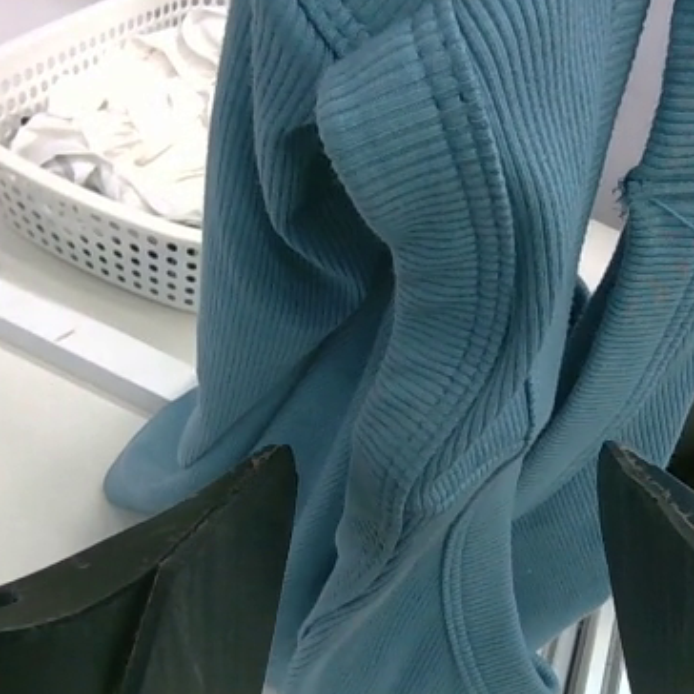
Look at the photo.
Reading the photo right to left like a line of Arabic text, do you come to the white basket at pixel (138, 252) after or before the photo's centre?
after
Would you need to add to the white basket at pixel (138, 252)'s x-coordinate to reach the centre's x?
yes
